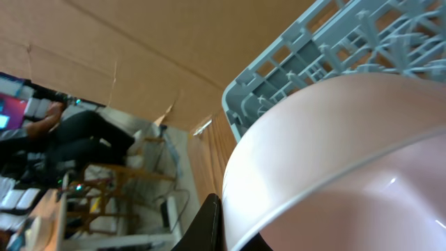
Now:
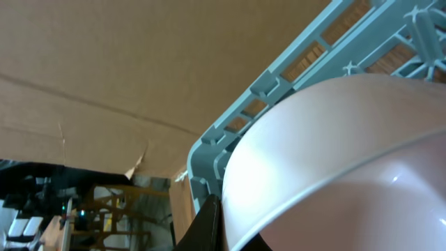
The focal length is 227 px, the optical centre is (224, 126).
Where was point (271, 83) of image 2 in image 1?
[297, 32]
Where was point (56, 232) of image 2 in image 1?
[51, 205]
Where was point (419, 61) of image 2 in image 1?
[407, 17]
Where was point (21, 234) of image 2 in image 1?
[14, 207]
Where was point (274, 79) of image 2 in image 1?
[300, 30]
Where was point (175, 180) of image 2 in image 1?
[194, 134]
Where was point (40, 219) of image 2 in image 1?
[36, 191]
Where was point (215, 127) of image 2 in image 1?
[249, 69]
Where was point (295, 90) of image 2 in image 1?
[313, 42]
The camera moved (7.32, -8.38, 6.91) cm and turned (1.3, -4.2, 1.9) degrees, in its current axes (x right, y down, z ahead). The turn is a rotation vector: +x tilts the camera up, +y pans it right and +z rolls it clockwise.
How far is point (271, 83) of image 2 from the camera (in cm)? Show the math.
In image 1: (297, 32)
Lens distortion: small
Corrected for the turn = (297, 32) rotated by (-1.3, 4.2, -1.9) degrees = (312, 33)
Parallax in y = 33 - 83 = -50 px
Pixels from centre = 33 - 126 = -93 px
Depth = (focal length · move down - pixels from centre · move ahead) / parallax = (227 · (-8.38) - (-93) · 6.91) / (-50) = (-1902.26 - (-642.63)) / (-50) = -1259.63 / (-50) = 25.2 cm
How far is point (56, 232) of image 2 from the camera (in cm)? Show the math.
In image 1: (51, 205)
Lens distortion: small
Corrected for the turn = (51, 205) rotated by (-1.3, 4.2, -1.9) degrees = (77, 212)
Parallax in x = 77 - 56 = 21 px
Pixels from centre = 77 - 224 = -147 px
Depth = (focal length · move right - pixels from centre · move ahead) / parallax = (227 · 7.32 - (-147) · 6.91) / 21 = (1661.64 - (-1015.77)) / 21 = 2677.41 / 21 = 127.5 cm
